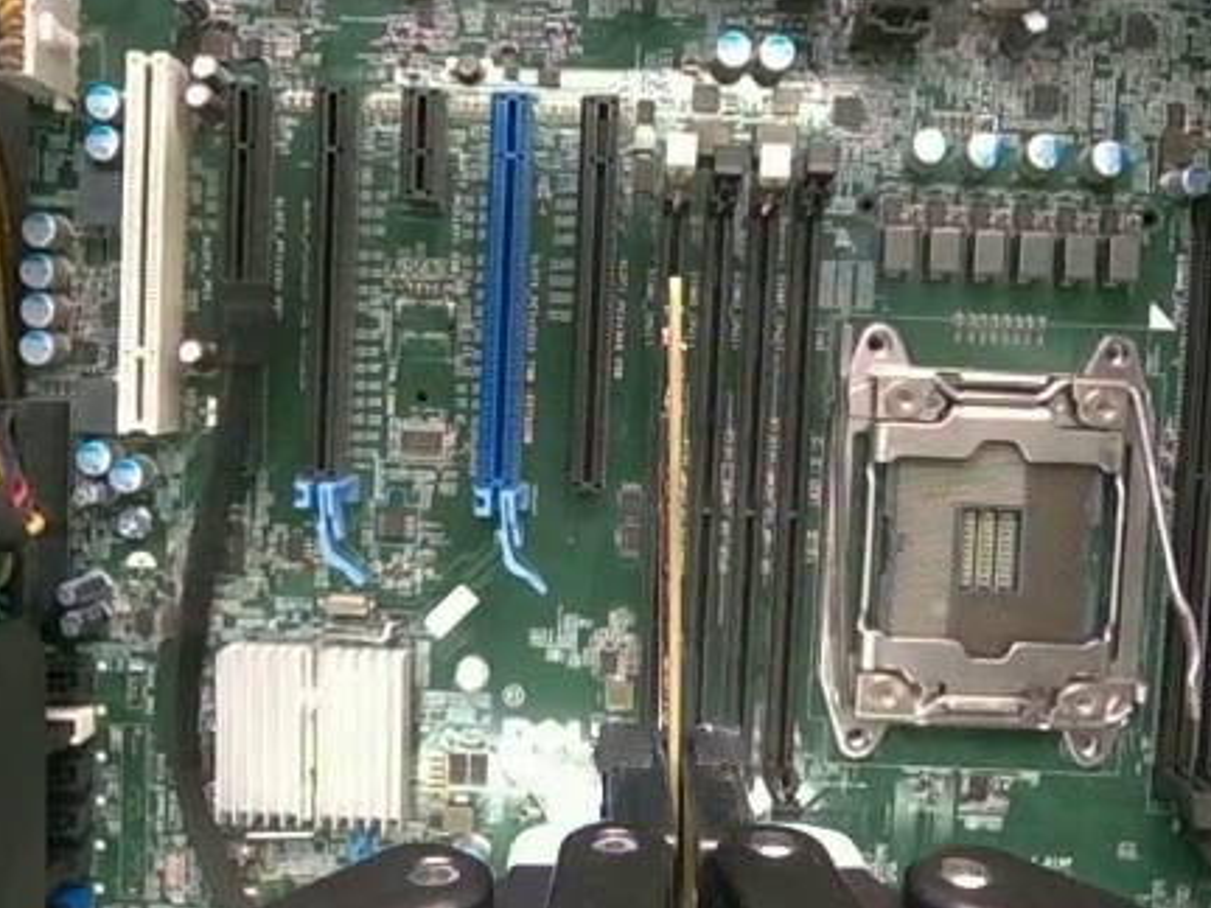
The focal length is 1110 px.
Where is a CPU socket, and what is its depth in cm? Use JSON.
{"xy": [988, 489], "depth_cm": 25.8}
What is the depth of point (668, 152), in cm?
24.1
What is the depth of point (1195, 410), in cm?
25.5
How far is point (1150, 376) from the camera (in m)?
0.259
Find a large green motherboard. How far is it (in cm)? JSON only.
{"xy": [1018, 264], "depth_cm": 25.4}
